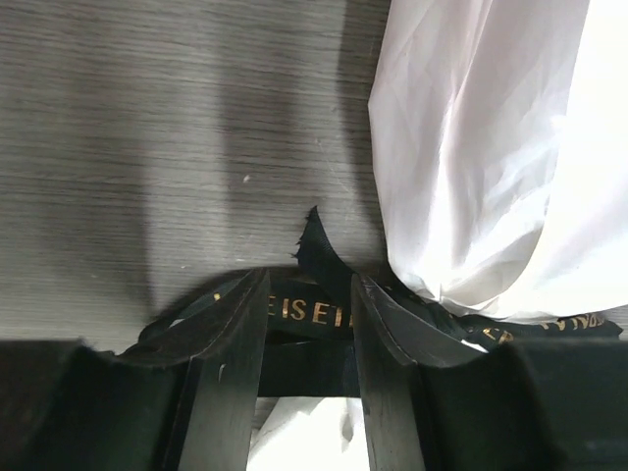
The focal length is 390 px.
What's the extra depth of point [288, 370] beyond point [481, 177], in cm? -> Approximately 6.3 centimeters.
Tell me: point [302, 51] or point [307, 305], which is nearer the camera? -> Should be point [302, 51].
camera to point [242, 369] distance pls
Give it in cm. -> It's roughly 9.9 centimeters from the lens.
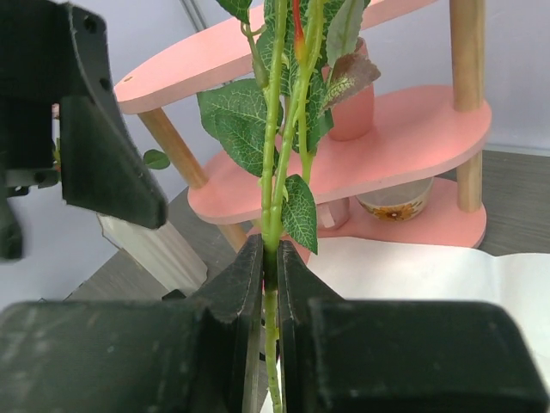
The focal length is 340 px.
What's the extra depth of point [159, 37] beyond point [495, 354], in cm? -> Approximately 79.1 centimeters.
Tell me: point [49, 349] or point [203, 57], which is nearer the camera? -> Should be point [49, 349].
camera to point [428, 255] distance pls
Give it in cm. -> It's roughly 45.6 centimeters from the lens.
